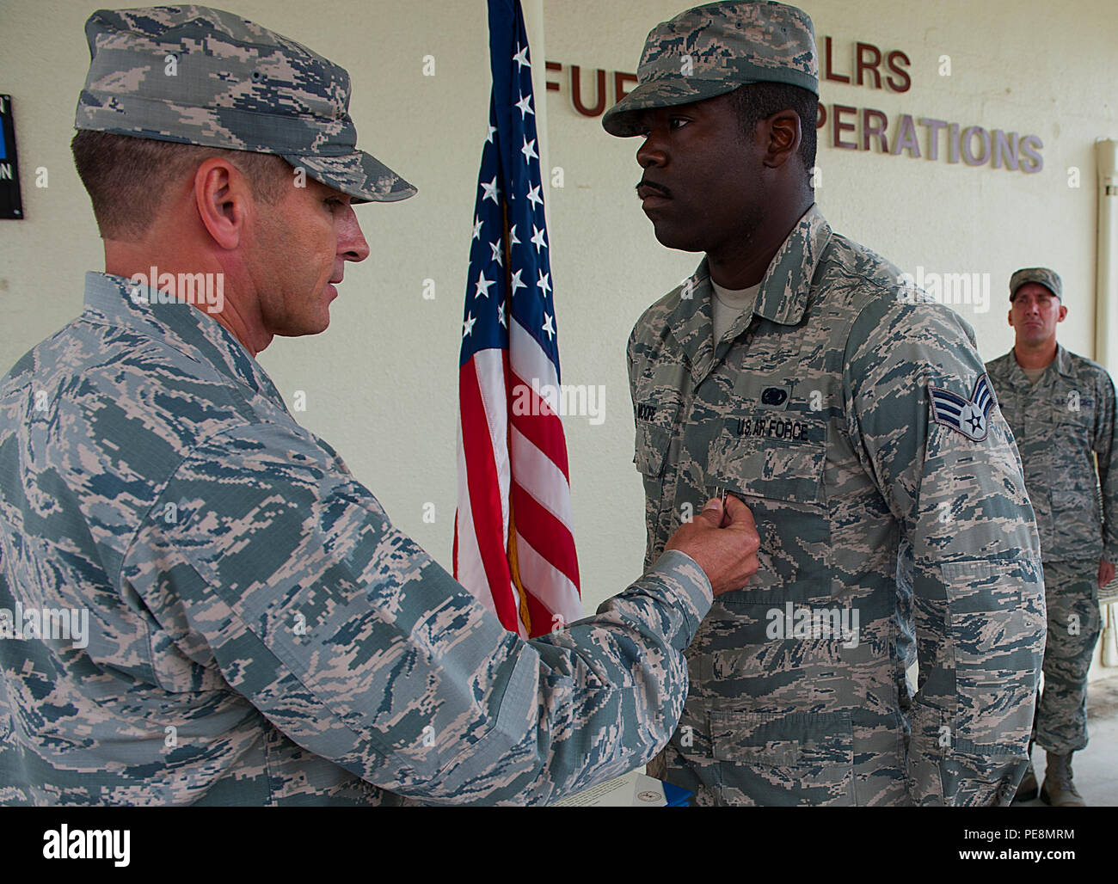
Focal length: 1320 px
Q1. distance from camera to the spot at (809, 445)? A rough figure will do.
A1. ~55in

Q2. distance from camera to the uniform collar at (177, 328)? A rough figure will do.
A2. ~42in

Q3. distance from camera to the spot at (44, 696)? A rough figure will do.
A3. ~42in

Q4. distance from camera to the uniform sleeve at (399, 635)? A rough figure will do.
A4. ~40in

